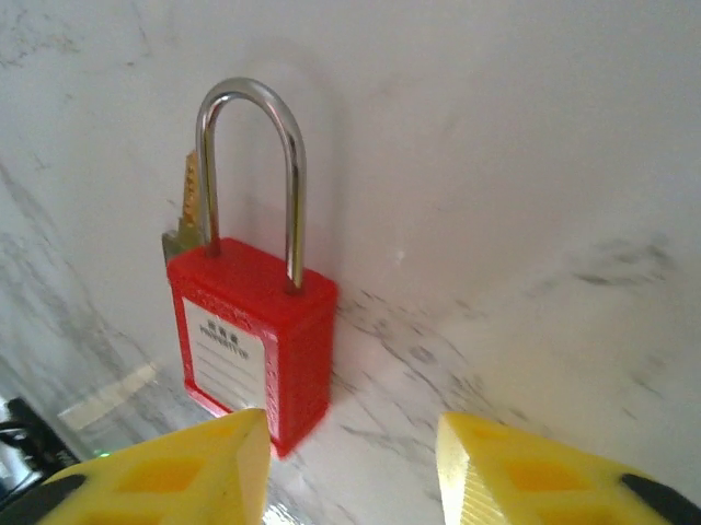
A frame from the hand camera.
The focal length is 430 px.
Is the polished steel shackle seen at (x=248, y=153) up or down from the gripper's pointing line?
In the end effector's frame, pointing straight at the polished steel shackle seen at (x=248, y=153) requires the gripper to move up.
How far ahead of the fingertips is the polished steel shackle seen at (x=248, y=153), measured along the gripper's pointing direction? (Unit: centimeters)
To be level with the polished steel shackle seen at (x=248, y=153), the gripper must still advance 3.4cm.
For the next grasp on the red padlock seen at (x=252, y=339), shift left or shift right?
The side of the gripper that the red padlock seen at (x=252, y=339) is on is the left.
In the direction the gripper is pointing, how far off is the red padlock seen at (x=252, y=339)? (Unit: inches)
The gripper's remaining advance to be level with the red padlock seen at (x=252, y=339) is 0.4in.
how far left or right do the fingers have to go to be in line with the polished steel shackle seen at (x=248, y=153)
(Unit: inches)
The sideways correction needed to align the end effector with the polished steel shackle seen at (x=248, y=153) is 1.0in left.
